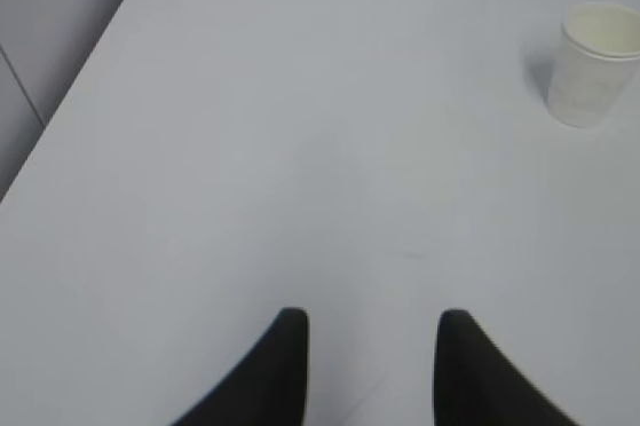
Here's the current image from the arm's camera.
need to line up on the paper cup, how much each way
19.9cm right, then 1.8cm up.
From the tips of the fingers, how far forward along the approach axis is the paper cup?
Approx. 38.8cm.
